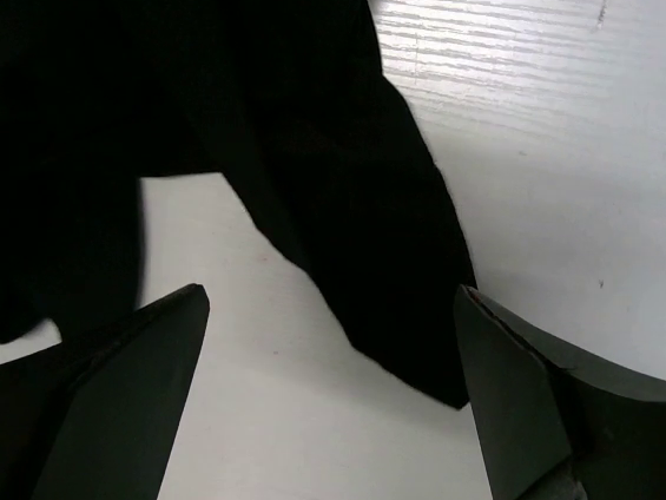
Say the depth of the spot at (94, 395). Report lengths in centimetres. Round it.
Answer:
Looks like 9 centimeters.
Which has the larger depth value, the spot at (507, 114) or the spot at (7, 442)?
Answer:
It would be the spot at (507, 114).
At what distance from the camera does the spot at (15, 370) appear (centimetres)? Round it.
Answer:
Its depth is about 8 centimeters.
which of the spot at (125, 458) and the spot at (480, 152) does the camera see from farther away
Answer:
That's the spot at (480, 152).
